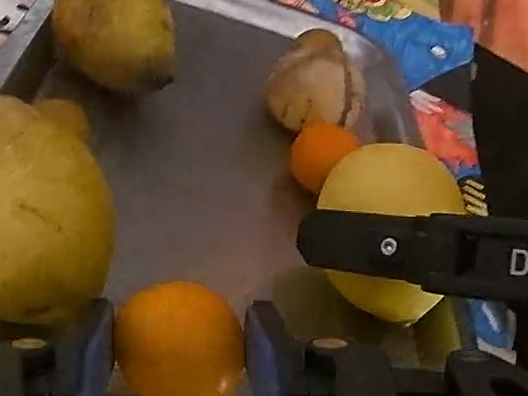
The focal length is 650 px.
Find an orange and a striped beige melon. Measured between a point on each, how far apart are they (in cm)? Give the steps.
Orange: pixel (181, 359), depth: about 13.7 cm
Striped beige melon: pixel (316, 84), depth: about 28.9 cm
Offset across the image: about 10.0 cm
Depth offset = 28.9 - 13.7 = 15.2 cm
Distance = sqrt(offset across the image^2 + depth offset^2) = sqrt(10.0^2 + 15.2^2) = 18.2 cm
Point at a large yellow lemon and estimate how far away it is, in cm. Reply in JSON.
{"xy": [380, 178], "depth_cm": 21.1}
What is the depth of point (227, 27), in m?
0.37
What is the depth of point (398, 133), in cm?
31.9
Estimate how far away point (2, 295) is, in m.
0.16
